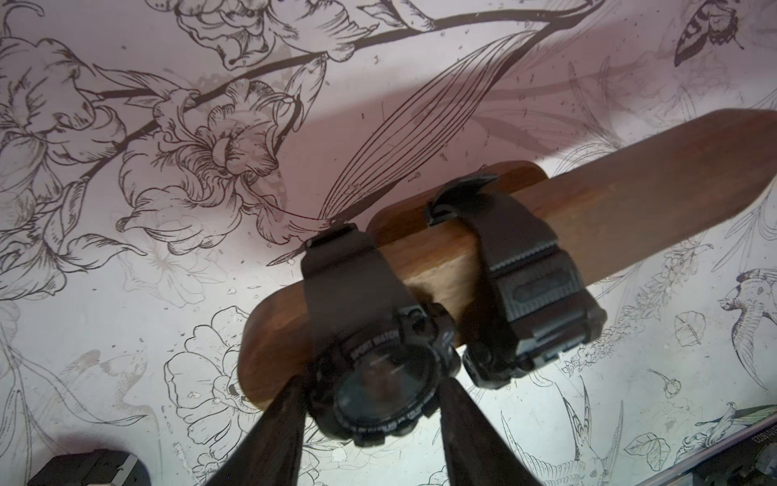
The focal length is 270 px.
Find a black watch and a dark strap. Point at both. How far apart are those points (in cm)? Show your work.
Black watch: at (384, 353), depth ≈ 7.9 cm
Dark strap: at (354, 290), depth ≈ 8.6 cm
Gap across the image ≈ 1.8 cm
Depth gap = 8.6 - 7.9 = 0.7 cm
Distance = √(gap across the image² + depth gap²) = √(1.8² + 0.7²) = 1.9 cm
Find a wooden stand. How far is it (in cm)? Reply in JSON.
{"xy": [670, 186], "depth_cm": 11.1}
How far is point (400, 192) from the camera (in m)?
0.179
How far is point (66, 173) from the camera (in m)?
0.142
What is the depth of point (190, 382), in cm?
17.6
